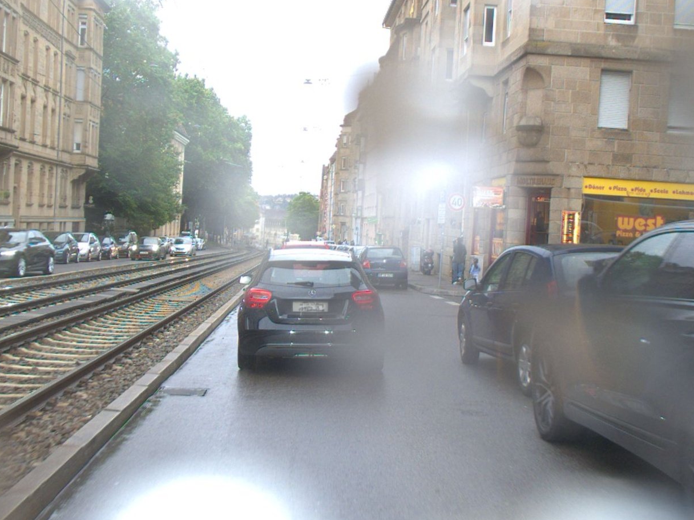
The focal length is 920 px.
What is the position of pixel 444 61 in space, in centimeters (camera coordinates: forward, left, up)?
(4211, -447, 866)

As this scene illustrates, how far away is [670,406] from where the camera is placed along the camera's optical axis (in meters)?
5.21

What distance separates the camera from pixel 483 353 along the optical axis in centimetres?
1189

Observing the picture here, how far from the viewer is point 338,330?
10.3 meters

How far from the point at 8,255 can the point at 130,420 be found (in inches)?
908

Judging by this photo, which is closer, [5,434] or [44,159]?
[5,434]

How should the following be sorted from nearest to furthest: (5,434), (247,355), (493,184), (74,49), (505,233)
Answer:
(5,434) < (247,355) < (505,233) < (493,184) < (74,49)

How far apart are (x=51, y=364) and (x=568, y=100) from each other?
21462 millimetres

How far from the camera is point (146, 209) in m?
73.8

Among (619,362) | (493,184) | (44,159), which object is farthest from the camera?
(44,159)

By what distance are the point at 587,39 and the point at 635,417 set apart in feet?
82.3

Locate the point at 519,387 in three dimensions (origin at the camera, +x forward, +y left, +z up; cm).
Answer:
(988, -183, -129)

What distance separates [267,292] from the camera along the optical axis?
10.5m

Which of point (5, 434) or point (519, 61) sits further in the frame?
point (519, 61)

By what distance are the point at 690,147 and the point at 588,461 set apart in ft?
81.4

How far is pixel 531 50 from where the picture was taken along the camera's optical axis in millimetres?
28750

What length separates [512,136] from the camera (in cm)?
3062

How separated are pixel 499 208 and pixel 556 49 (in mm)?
6773

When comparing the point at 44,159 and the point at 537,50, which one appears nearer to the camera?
the point at 537,50

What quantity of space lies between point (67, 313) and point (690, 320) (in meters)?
14.3

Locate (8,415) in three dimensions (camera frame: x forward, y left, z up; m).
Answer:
(7.13, 2.63, -1.16)

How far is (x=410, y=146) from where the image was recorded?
5959 centimetres

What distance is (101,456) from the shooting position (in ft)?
20.6
